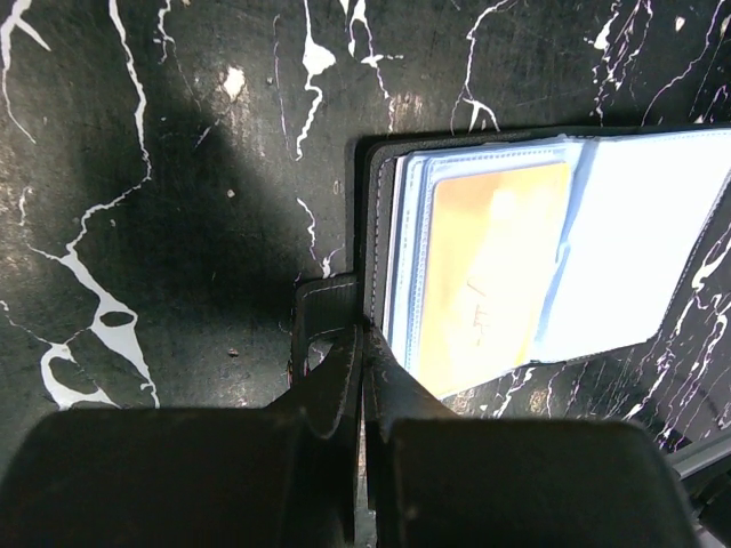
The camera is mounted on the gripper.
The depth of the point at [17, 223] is 9 cm.
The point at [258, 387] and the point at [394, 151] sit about 9 cm from each other.
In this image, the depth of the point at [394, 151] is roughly 12 cm.
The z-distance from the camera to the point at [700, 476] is 42 cm.
